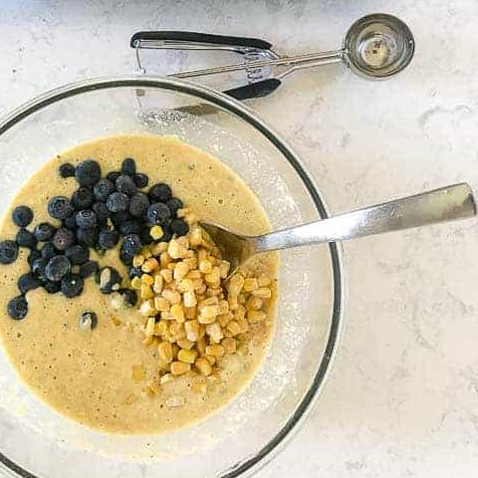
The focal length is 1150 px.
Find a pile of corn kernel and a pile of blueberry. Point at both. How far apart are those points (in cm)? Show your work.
Pile of corn kernel: at (196, 304), depth ≈ 77.2 cm
Pile of blueberry: at (91, 230), depth ≈ 79.0 cm
Gap in the image plane ≈ 8.6 cm
Depth gap = 79.0 - 77.2 = 1.8 cm
Distance = √(gap in the image plane² + depth gap²) = √(8.6² + 1.8²) = 8.8 cm
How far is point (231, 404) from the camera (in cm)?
79.2
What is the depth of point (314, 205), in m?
0.791
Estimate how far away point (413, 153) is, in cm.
84.9
